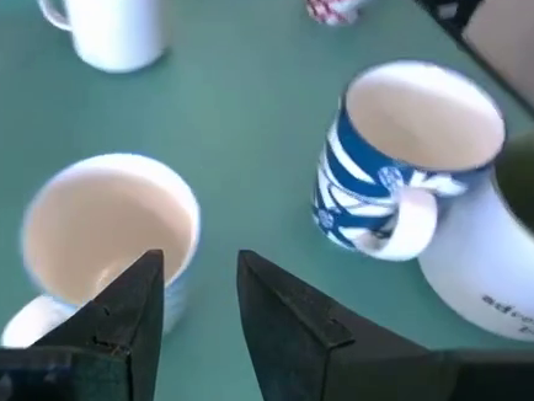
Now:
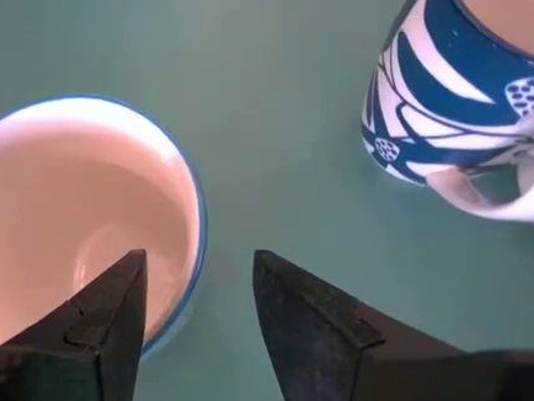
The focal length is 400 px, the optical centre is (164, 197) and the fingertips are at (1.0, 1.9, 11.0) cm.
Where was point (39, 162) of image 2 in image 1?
[100, 191]
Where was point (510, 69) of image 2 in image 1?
[377, 161]
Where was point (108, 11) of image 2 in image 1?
[138, 107]
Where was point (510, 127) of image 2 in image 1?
[387, 199]
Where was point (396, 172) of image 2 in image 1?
[334, 238]
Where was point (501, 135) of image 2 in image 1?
[384, 206]
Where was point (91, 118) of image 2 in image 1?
[134, 171]
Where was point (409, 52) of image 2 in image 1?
[331, 151]
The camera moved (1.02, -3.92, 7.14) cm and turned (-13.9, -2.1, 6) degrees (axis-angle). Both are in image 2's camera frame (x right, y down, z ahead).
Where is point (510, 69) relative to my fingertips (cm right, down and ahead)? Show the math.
Match in image 1: (377, 161)
Lens distortion: small
Without the rotation = (377, 161) rotated by (13.9, 2.1, -6) degrees = (399, 32)
Parallax in x = 399 − 510 = -111 px
Pixels from centre = 399 − 164 = 235 px
Depth = (focal length × move right − pixels from centre × move ahead) ÷ parallax = (400 × 1.02 − 235 × 7.14) ÷ (-111) = (408 − 1677.9) ÷ (-111) = -1269.9 ÷ (-111) = 11.4 cm
Right of the camera = (x − centre x) × depth ÷ focal length = (510 − 164) × 11.4 ÷ 400 = 9.9 cm
Down from the camera = (y − centre y) × depth ÷ focal length = (69 − 197) × 11.4 ÷ 400 = -3.6 cm
Offset = (right, down, depth) − fingertips = (9.9, -3.6, 11.4) − (1.0, 1.9, 11.0) = (8.9, -5.5, 0.4) cm
Between the fingers? no
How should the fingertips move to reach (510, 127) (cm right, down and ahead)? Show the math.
Match in image 1: (387, 199)
Lens distortion: small
Without the rotation = (387, 199) rotated by (13.9, 2.1, -6) degrees = (409, 73)
Parallax in x = 409 − 510 = -101 px
Pixels from centre = 409 − 164 = 245 px
Depth = (focal length × move right − pixels from centre × move ahead) ÷ parallax = (400 × 1.02 − 245 × 7.14) ÷ (-101) = (408 − 1749.3) ÷ (-101) = -1341.3 ÷ (-101) = 13.3 cm
Right of the camera ≈ 11.7 cm
Down from the camera ≈ -2.4 cm
Offset = (right, down, depth) − fingertips = (11.7, -2.4, 13.3) − (1.0, 1.9, 11.0) = (10.7, -4.3, 2.3) cm
Between the fingers? no
